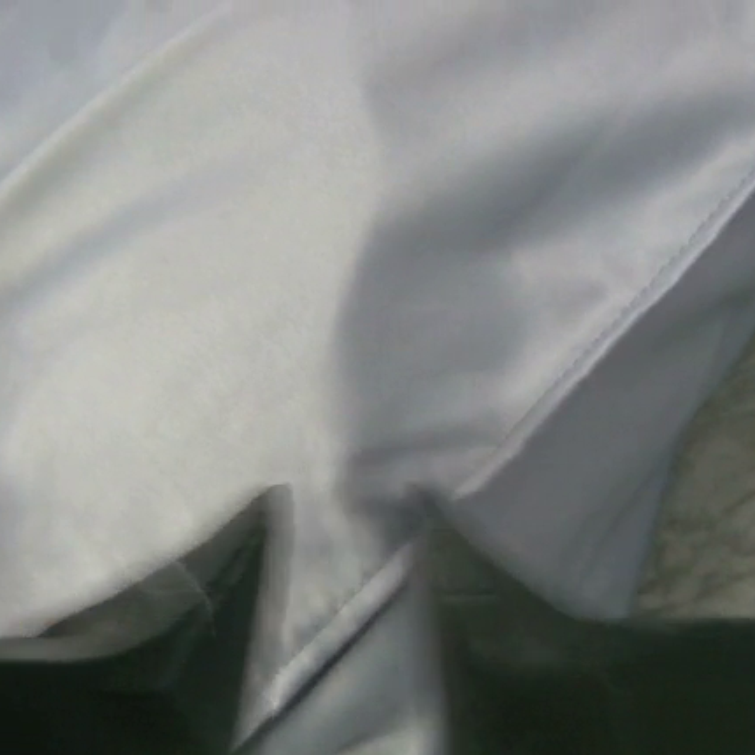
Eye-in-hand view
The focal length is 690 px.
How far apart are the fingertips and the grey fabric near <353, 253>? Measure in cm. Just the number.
7.0
